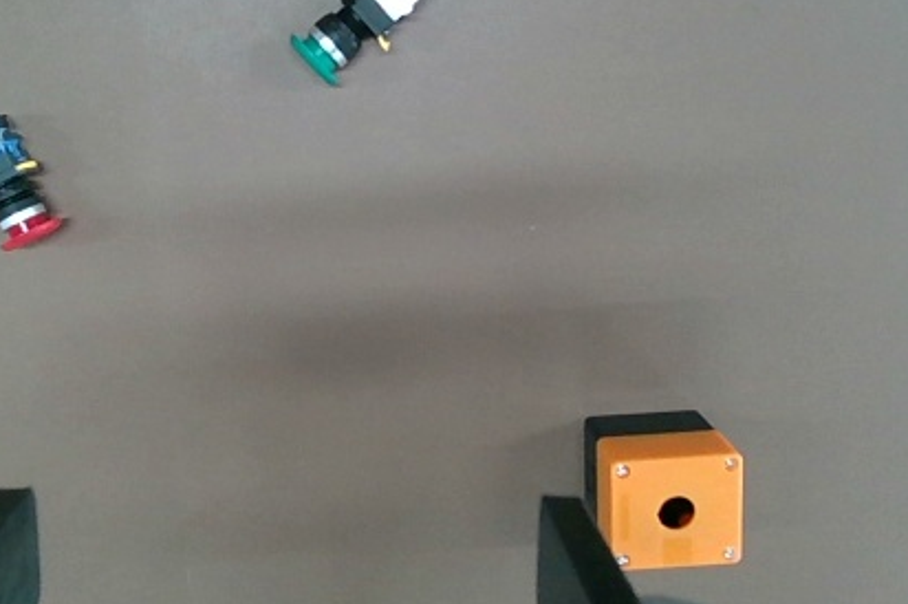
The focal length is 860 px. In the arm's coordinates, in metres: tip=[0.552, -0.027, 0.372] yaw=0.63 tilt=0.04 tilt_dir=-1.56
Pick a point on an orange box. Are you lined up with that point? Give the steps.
Orange box: at (666, 486)
Where the gripper would land: (340, 211)
Error right in the image ≈ 0.191 m
Error up in the image ≈ -0.158 m
Image right, in the arm's axes = (cos(yaw), sin(yaw)) = (cos(0.63), sin(0.63)) = (0.808, 0.589)
Image up, in the arm's axes = (-sin(yaw), cos(yaw)) = (-0.589, 0.808)
Move = error right · image right + error up · image up = 0.191 · (0.808, 0.589) + (-0.158) · (-0.589, 0.808) = (0.247, -0.015) m
Target = tip + move = (0.552, -0.027) + (0.247, -0.015) = (0.799, -0.042) m
Distance to move = √(0.247² + (-0.015)²) = 0.247 m
Lined up (within 0.02 m)? 0.247 ≥ 0.02, so no
